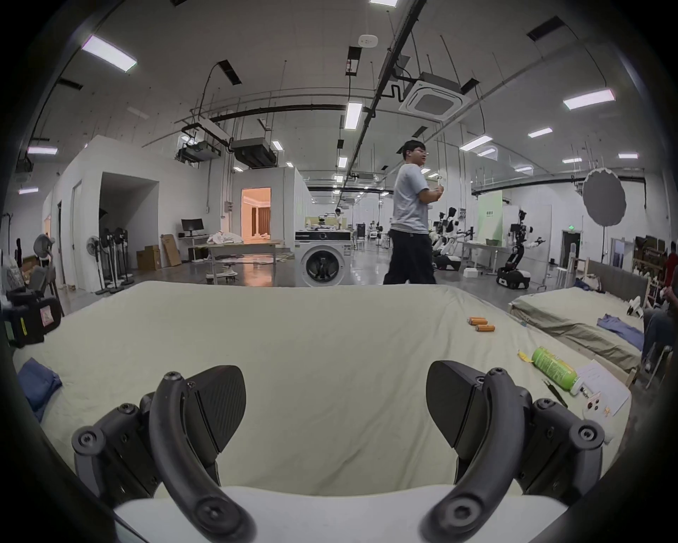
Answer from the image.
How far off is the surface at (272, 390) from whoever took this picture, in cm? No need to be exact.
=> Approx. 33 cm
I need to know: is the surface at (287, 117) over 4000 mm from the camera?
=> Yes
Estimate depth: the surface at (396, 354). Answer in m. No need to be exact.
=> Approx. 0.46 m
